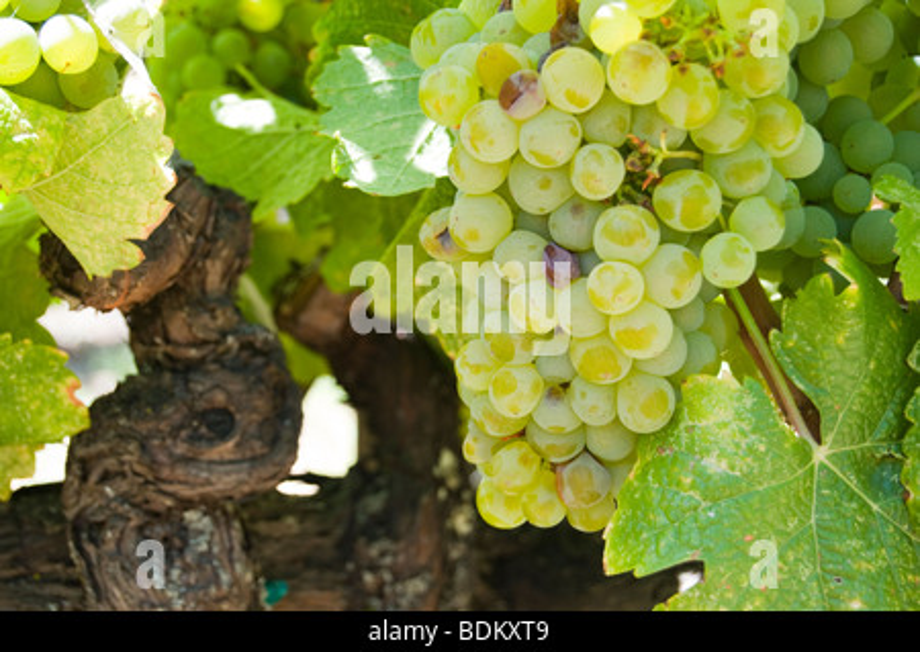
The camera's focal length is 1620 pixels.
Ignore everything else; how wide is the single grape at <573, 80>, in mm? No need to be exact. I'd put it at 13 mm.
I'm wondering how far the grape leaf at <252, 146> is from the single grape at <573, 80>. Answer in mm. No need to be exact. Straight line: 184 mm.
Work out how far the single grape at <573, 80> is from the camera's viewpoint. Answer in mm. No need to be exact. It's about 321 mm away.
